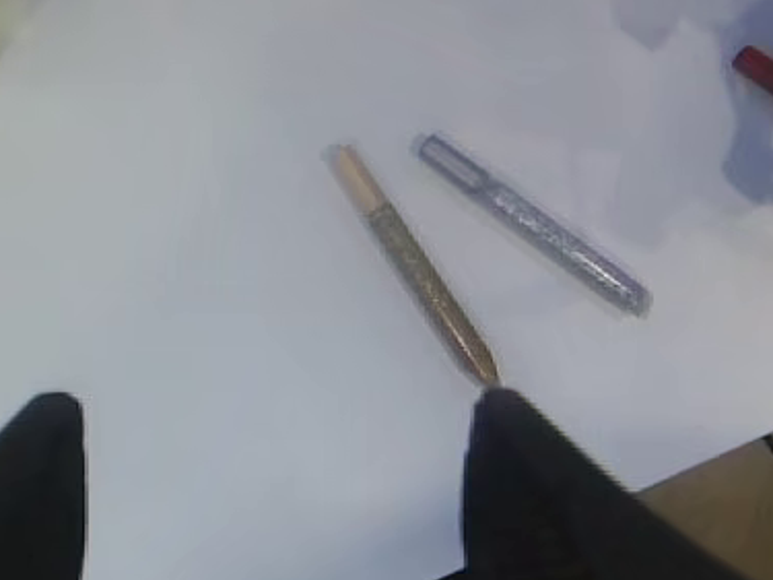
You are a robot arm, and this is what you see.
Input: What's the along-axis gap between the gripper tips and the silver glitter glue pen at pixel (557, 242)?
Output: approximately 33.1 centimetres
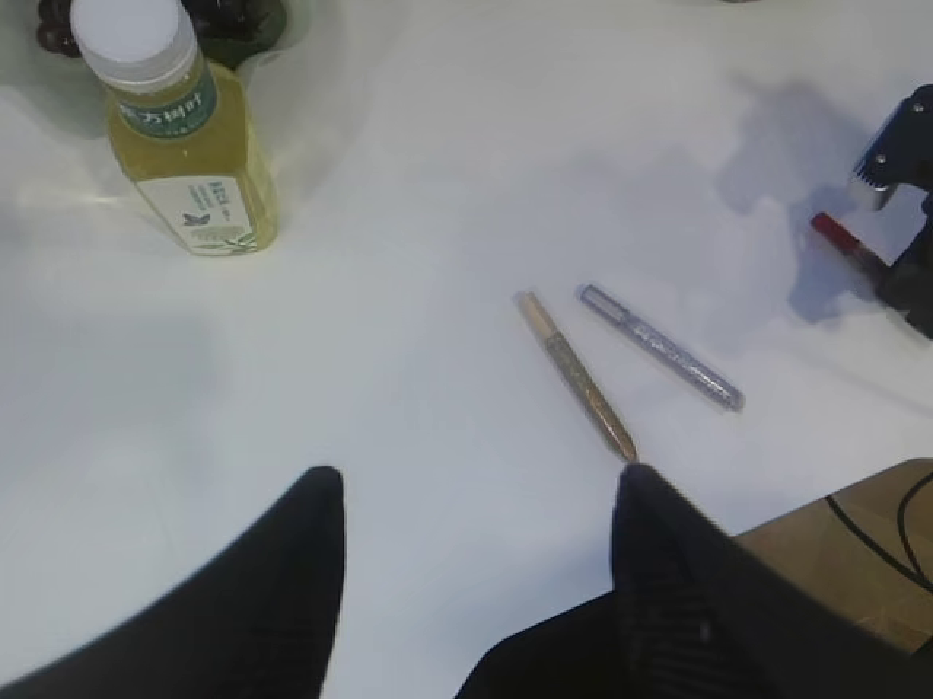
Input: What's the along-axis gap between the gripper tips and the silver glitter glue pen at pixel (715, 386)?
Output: approximately 32.4 centimetres
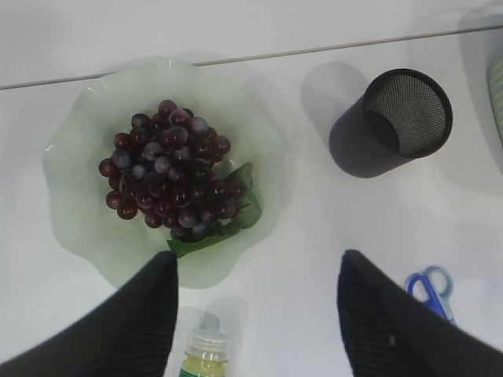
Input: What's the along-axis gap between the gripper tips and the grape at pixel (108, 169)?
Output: approximately 24.3 centimetres
